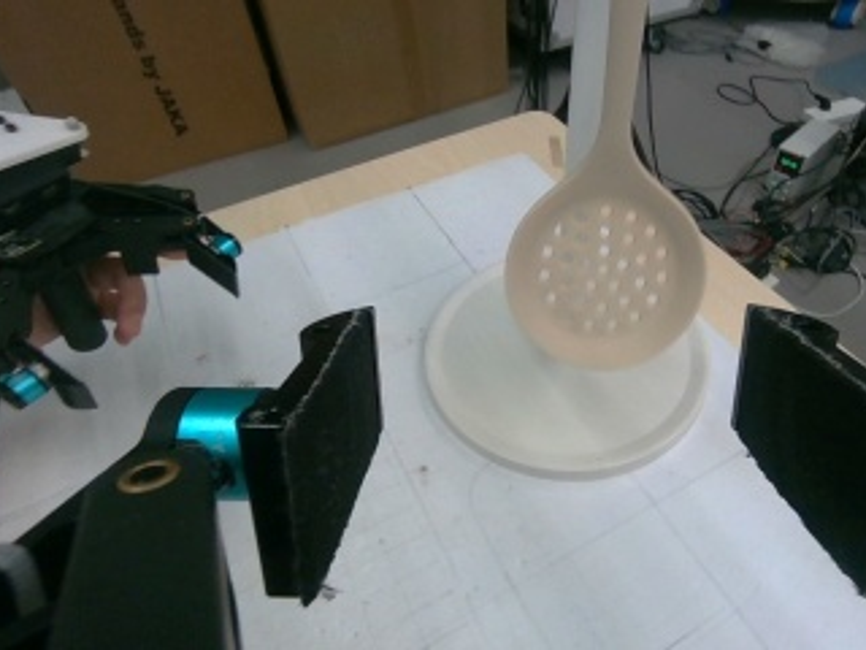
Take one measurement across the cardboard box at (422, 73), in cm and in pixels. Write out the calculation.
Real size ~ 75.1 cm
Edges: (280, 73), (507, 73)
Size in pixels = 507 - 280 = 227 px
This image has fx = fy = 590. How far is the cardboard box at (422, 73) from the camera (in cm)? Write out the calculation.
Distance from the camera = focal length * real size / size in pixels = 590 * 75.1 / 227 = 195.2 cm
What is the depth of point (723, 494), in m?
0.366
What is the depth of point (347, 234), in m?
0.554
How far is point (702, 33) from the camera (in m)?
2.307
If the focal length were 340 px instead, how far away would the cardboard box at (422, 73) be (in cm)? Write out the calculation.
Distance from the camera = focal length * real size / size in pixels = 340 * 75.1 / 227 = 112.5 cm
